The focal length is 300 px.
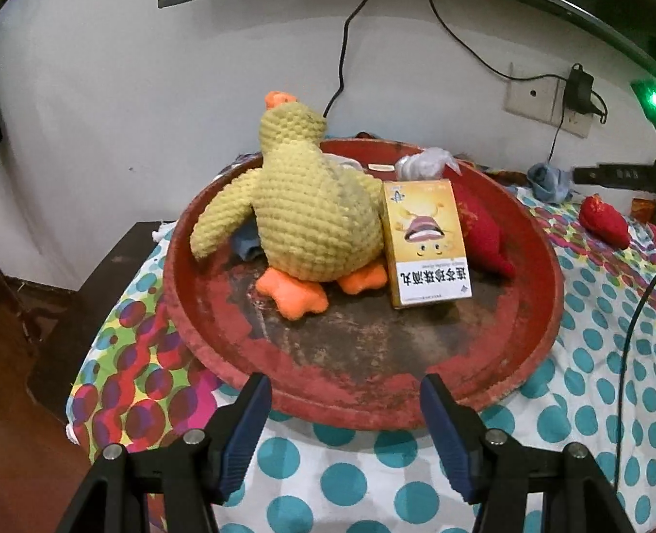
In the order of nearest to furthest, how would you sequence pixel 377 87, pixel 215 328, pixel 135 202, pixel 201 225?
pixel 215 328, pixel 201 225, pixel 377 87, pixel 135 202

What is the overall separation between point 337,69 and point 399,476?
491mm

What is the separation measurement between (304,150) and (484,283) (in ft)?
0.590

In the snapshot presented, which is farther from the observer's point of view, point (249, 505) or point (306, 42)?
point (306, 42)

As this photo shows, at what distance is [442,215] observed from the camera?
191 mm

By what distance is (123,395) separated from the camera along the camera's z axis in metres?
0.160

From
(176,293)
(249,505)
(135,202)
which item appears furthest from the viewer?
(135,202)

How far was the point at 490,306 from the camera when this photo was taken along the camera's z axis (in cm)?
20.7

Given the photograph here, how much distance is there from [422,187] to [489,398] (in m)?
0.141

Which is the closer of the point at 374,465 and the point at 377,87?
the point at 374,465

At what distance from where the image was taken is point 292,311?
0.631 ft

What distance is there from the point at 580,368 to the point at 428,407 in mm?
174

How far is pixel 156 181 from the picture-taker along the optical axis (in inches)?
22.52

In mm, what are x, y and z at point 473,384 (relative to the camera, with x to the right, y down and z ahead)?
(93, 74, 163)

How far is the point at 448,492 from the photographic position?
0.114m

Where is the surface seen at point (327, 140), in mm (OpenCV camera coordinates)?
(-2, -153, 339)

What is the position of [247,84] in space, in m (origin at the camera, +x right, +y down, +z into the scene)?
(-0.137, -0.308, 0.419)

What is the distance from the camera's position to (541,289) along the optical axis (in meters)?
0.194

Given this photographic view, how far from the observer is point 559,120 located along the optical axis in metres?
0.333

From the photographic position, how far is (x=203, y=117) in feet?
1.529

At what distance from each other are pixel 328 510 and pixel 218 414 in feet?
0.292

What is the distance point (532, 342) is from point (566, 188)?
0.355m
